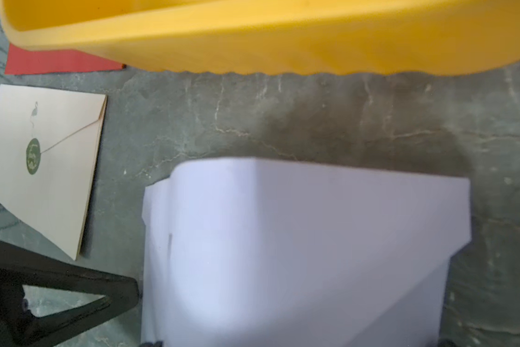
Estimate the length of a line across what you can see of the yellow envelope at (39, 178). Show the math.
Actual span ≈ 11.1 cm
Edge pixels: (32, 227), (52, 89)
Span in the image = √((52 - 32)² + (227 - 89)²) = 139 px
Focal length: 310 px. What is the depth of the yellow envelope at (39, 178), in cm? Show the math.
Depth = focal length × actual span / span in the image = 310 × 11.1 / 139 = 24.8 cm
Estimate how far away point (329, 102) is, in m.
0.12
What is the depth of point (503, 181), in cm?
9.1
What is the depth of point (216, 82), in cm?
15.8
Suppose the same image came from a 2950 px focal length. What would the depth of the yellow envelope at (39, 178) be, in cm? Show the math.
Depth = focal length × actual span / span in the image = 2950 × 11.1 / 139 = 235.6 cm
